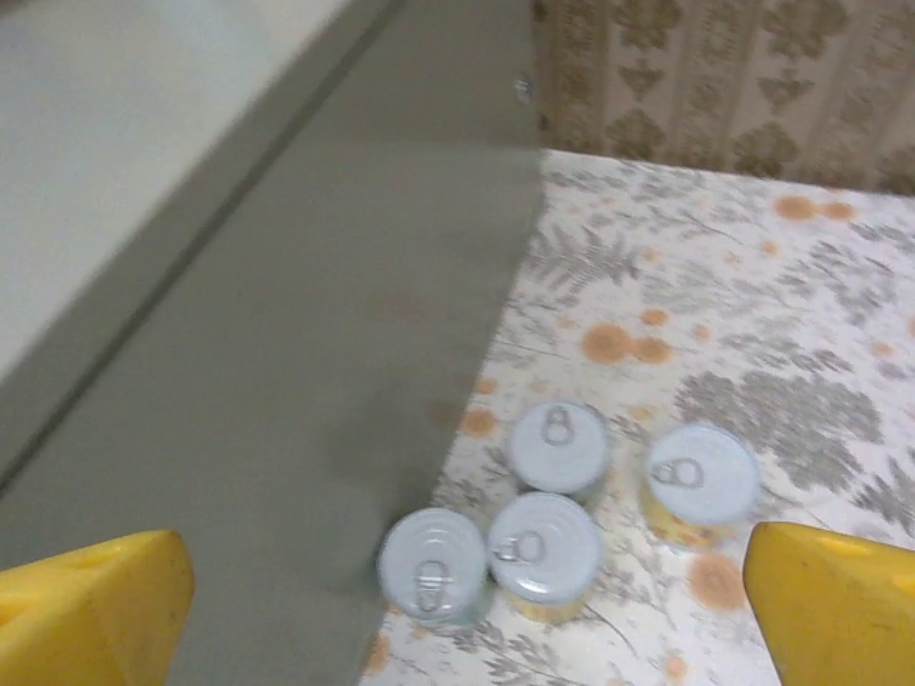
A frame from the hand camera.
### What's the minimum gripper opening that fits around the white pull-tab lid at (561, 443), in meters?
0.075 m.

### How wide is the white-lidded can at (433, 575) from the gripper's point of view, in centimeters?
7.4 cm.

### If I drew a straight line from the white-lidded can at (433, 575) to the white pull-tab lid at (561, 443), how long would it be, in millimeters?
130 mm.

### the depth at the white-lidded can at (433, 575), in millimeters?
372 mm.

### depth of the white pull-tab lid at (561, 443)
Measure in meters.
0.415 m.

